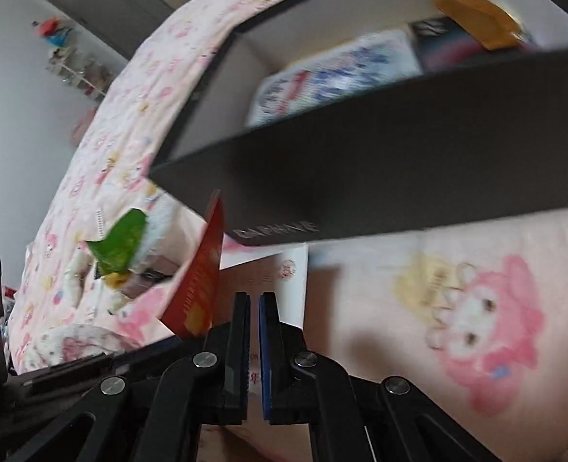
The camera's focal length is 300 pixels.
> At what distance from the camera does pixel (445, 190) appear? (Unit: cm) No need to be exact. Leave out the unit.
14
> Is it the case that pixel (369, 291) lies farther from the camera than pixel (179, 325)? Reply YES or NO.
YES.
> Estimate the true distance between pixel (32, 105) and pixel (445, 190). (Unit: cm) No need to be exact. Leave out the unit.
268
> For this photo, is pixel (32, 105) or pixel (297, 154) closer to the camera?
pixel (297, 154)
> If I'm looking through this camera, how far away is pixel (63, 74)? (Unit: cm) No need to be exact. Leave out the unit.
175
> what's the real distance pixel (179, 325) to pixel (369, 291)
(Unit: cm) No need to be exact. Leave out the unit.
11
